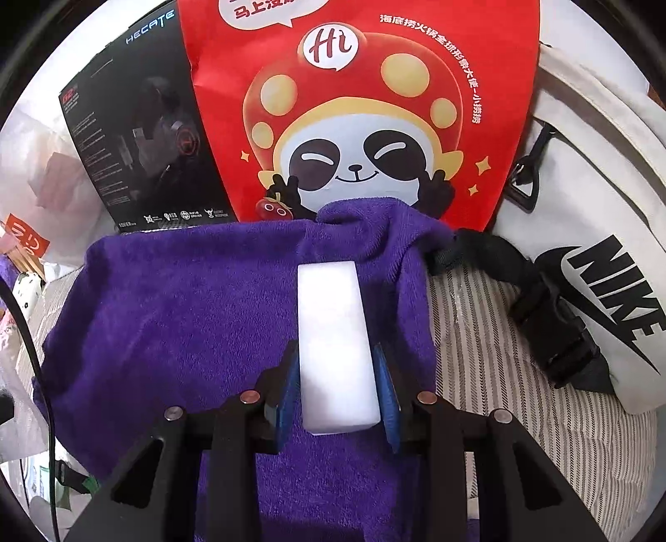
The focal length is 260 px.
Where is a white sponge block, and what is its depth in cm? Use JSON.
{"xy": [338, 390], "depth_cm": 9.8}
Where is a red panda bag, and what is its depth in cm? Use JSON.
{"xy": [324, 102], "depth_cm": 13.0}
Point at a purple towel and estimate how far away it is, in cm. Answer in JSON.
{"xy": [179, 317], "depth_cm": 17.5}
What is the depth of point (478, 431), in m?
0.064
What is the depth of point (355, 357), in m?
0.102
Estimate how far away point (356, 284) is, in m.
0.124
